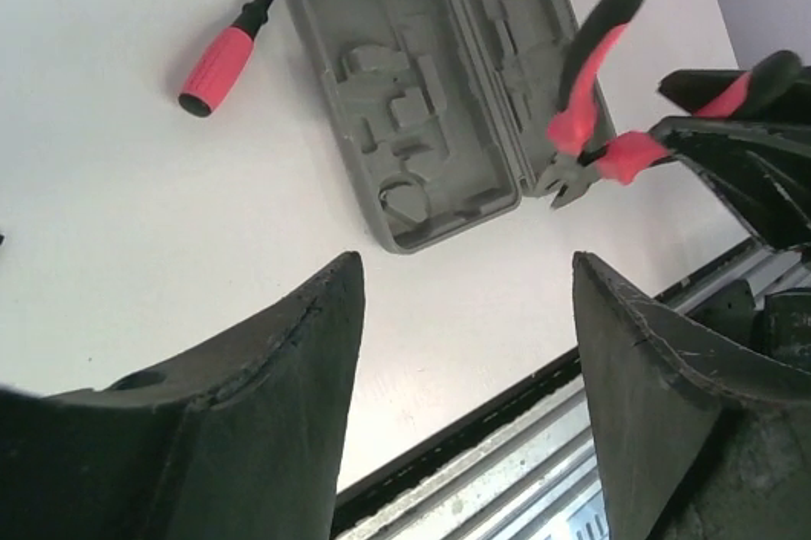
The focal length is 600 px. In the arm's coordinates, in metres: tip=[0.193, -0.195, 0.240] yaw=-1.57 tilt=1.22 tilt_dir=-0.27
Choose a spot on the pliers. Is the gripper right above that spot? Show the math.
Pliers: pixel (574, 167)
Where the gripper would land: (223, 314)
Gap right in the picture ~ 0.123 m
Gap up in the picture ~ 0.069 m
Picture right, in the arm's axes = (cos(yaw), sin(yaw)) = (cos(-1.57), sin(-1.57)) = (0.001, -1.000)
Picture up, in the arm's axes = (-sin(yaw), cos(yaw)) = (1.000, 0.001)
Move = gap right * picture right + gap up * picture up = 0.123 * (0.001, -1.000) + 0.069 * (1.000, 0.001) = (0.069, -0.123) m
Target = tip + move = (0.193, -0.195) + (0.069, -0.123) = (0.262, -0.318) m
Distance to move = sqrt(0.069**2 + (-0.123)**2) = 0.141 m
Lined up (within 0.02 m)? 0.141 >= 0.02, so no
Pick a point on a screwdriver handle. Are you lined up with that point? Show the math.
Screwdriver handle: pixel (224, 57)
Where the gripper would land: (223, 314)
Gap right in the picture ~ -0.020 m
Gap up in the picture ~ 0.142 m
Picture right, in the arm's axes = (cos(yaw), sin(yaw)) = (cos(-1.57), sin(-1.57)) = (0.001, -1.000)
Picture up, in the arm's axes = (-sin(yaw), cos(yaw)) = (1.000, 0.001)
Move = gap right * picture right + gap up * picture up = -0.020 * (0.001, -1.000) + 0.142 * (1.000, 0.001) = (0.142, 0.020) m
Target = tip + move = (0.193, -0.195) + (0.142, 0.020) = (0.335, -0.175) m
Distance to move = sqrt(0.142**2 + 0.020**2) = 0.143 m
Lined up (within 0.02 m)? 0.143 >= 0.02, so no
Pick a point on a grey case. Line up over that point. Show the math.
Grey case: pixel (435, 57)
Where the gripper would land: (223, 314)
Gap right in the picture ~ 0.130 m
Gap up in the picture ~ 0.192 m
Picture right, in the arm's axes = (cos(yaw), sin(yaw)) = (cos(-1.57), sin(-1.57)) = (0.001, -1.000)
Picture up, in the arm's axes = (-sin(yaw), cos(yaw)) = (1.000, 0.001)
Move = gap right * picture right + gap up * picture up = 0.130 * (0.001, -1.000) + 0.192 * (1.000, 0.001) = (0.192, -0.130) m
Target = tip + move = (0.193, -0.195) + (0.192, -0.130) = (0.385, -0.325) m
Distance to move = sqrt(0.192**2 + (-0.130)**2) = 0.232 m
Lined up already (within 0.02 m)? 0.232 >= 0.02, so no
